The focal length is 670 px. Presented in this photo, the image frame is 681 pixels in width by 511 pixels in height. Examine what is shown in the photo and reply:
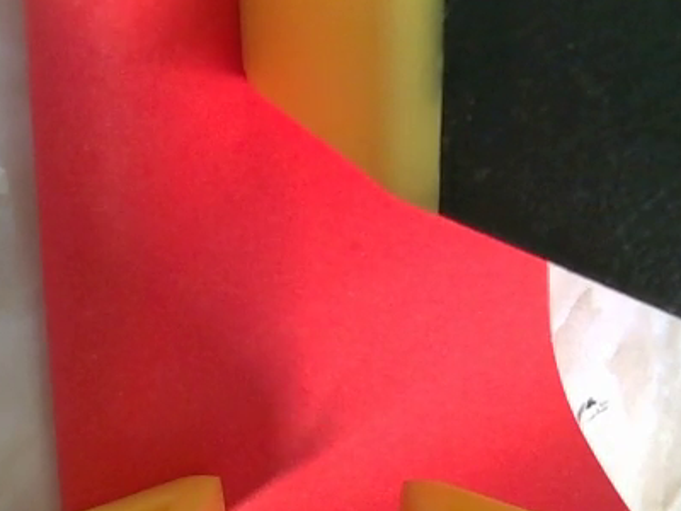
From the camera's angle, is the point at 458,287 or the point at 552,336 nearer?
the point at 458,287

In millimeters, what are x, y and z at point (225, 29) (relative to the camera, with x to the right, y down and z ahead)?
(-15, -29, 86)

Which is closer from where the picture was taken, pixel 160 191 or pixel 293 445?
pixel 160 191

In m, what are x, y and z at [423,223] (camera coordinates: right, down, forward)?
(0.014, -0.005, 0.118)

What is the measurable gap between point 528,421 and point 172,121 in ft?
0.340

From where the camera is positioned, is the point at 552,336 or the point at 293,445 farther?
the point at 552,336

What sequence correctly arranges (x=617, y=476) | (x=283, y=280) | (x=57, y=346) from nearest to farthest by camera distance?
(x=57, y=346)
(x=283, y=280)
(x=617, y=476)

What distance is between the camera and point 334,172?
0.102 meters

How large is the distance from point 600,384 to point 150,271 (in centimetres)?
12.4

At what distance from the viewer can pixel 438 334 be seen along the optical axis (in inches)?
4.88

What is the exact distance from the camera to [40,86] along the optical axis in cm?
7.2

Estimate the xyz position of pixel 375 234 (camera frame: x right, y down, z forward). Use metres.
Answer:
(0.006, -0.003, 0.110)

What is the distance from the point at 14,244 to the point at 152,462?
0.111 ft

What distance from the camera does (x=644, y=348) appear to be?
0.179 metres

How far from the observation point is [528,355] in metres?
0.145

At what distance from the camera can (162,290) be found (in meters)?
0.085

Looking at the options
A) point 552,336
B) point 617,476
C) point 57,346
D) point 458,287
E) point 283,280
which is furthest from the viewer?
point 617,476

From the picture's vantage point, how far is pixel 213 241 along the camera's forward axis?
0.089 metres

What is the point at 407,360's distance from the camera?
4.68 inches

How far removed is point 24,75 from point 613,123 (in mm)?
60

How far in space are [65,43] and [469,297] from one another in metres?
0.085

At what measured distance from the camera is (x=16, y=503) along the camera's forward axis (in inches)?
2.98

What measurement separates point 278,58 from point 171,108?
16 millimetres
